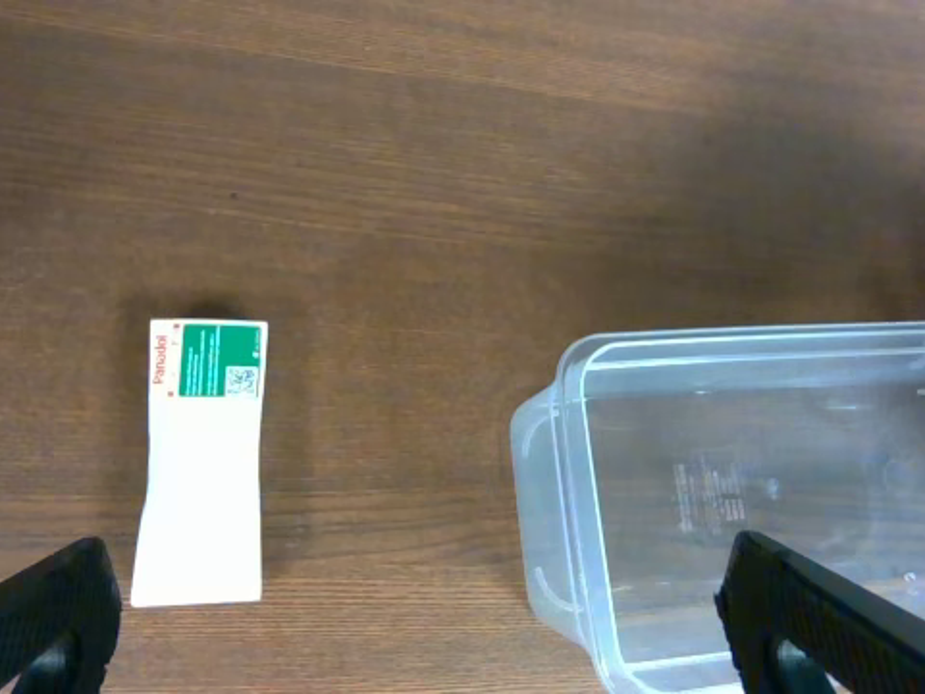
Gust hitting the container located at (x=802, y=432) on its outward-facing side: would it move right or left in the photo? left
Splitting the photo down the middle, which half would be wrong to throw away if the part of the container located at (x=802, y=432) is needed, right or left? right
